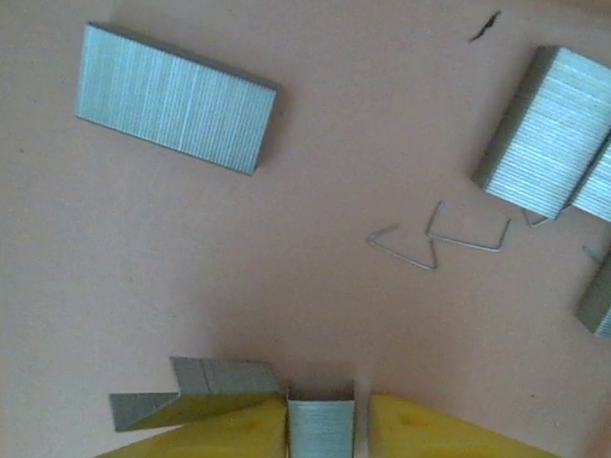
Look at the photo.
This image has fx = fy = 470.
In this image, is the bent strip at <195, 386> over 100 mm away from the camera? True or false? False.
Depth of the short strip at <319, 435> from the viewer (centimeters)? ~9 cm.
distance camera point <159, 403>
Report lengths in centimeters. ~7 cm.
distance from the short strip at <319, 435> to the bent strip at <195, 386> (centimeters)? ~3 cm.
